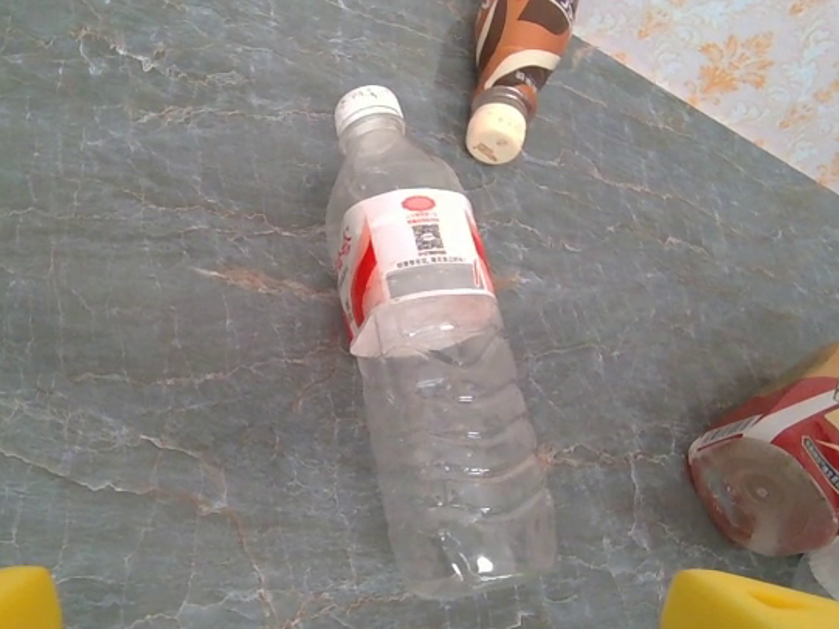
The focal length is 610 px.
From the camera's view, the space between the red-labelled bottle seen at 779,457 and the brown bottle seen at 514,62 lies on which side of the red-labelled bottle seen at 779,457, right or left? left
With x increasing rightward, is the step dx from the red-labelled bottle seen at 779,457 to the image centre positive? no
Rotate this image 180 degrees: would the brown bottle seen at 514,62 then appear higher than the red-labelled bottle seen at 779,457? no
